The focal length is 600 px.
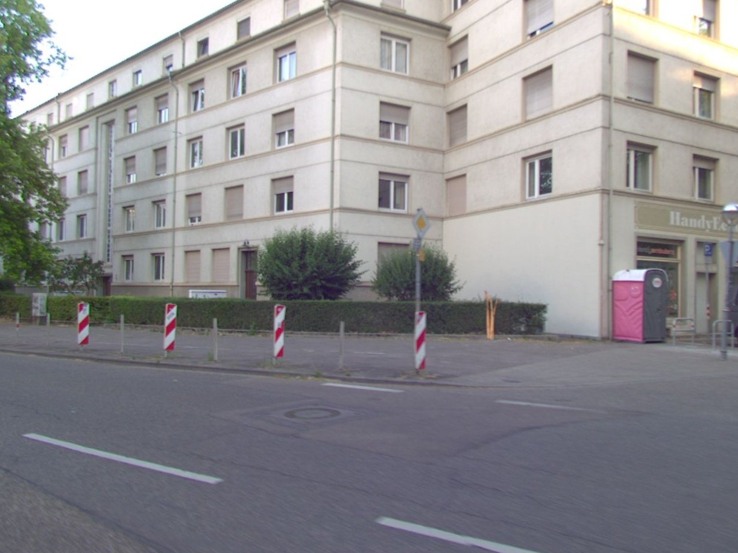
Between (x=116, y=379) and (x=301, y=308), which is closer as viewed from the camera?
(x=116, y=379)

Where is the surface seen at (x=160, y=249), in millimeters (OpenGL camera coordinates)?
(-11988, 1518, -34697)

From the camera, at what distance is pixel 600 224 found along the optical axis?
19515mm

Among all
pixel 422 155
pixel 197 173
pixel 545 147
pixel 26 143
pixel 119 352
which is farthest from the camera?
pixel 197 173

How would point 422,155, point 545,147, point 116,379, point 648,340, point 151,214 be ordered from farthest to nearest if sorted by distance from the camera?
point 151,214 > point 422,155 > point 545,147 > point 648,340 > point 116,379

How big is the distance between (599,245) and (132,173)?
29.2m

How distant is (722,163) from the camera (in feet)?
74.1

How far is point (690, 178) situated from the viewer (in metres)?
21.7

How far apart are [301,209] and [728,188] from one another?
56.1 ft

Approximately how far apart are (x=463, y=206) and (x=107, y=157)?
2647cm

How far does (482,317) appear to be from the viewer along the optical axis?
60.1 feet

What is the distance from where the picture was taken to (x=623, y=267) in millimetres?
19881

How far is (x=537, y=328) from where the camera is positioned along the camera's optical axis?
18885 millimetres

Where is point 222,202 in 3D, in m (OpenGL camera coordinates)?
(-7.41, 3.69, -30.66)

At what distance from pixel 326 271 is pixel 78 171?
2977 centimetres

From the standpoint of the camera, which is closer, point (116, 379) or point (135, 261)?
point (116, 379)

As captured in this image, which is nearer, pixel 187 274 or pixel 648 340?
pixel 648 340

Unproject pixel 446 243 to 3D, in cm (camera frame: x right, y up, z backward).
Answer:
(349, 147, -2704)

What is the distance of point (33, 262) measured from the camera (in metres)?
30.0

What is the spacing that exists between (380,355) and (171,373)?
15.1 ft

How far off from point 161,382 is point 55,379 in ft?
9.62

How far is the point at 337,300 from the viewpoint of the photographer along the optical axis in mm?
18787

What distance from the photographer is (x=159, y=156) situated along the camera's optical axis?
116 feet
